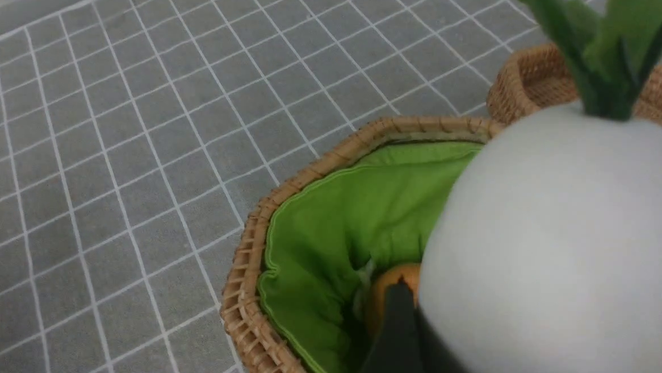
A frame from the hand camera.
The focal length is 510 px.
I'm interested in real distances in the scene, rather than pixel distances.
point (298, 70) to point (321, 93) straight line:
3.8 cm
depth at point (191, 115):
46.1 cm
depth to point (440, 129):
27.2 cm
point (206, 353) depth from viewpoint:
32.9 cm
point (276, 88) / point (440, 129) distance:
22.5 cm
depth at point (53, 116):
49.1 cm
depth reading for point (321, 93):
44.9 cm
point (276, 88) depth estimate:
46.2 cm
